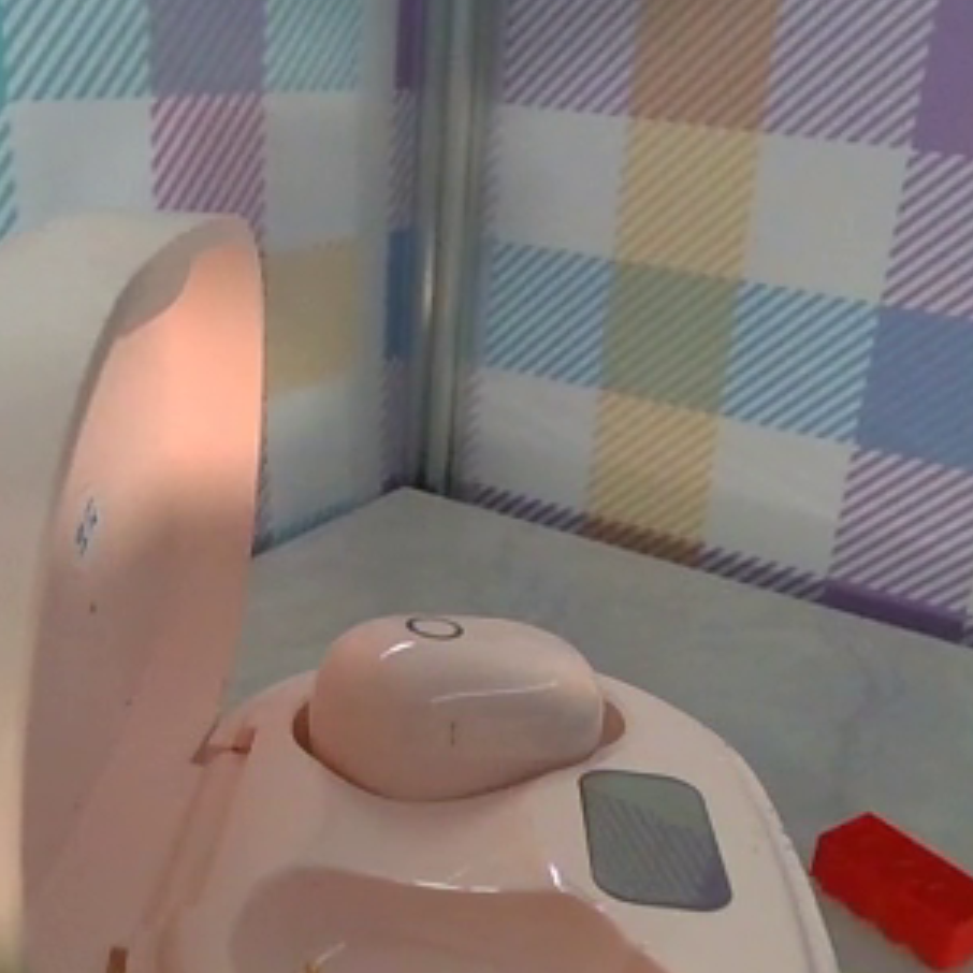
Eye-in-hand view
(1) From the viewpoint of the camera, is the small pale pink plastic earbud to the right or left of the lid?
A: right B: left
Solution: A: right
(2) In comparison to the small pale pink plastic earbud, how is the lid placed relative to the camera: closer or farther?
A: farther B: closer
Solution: B: closer
